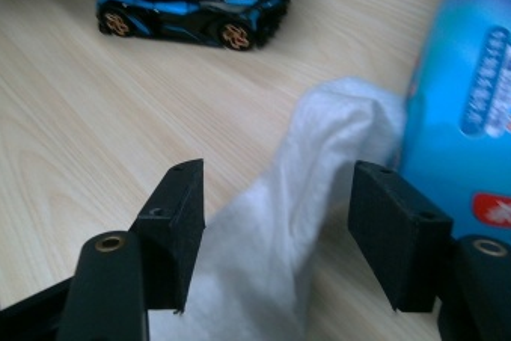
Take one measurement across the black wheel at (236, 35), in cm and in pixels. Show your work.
Actual span ≈ 1.7 cm
Edge pixels: (236, 23), (236, 50)
Span in pixels = 50 - 23 = 27 px
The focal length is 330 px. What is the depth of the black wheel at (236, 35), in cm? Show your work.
Depth = focal length · actual span / span in pixels = 330 · 1.7 / 27 = 20.8 cm
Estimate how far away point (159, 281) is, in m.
0.073
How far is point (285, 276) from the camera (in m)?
0.102
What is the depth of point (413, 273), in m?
0.070
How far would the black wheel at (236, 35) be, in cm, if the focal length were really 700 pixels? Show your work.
Depth = focal length · actual span / span in pixels = 700 · 1.7 / 27 = 44.1 cm
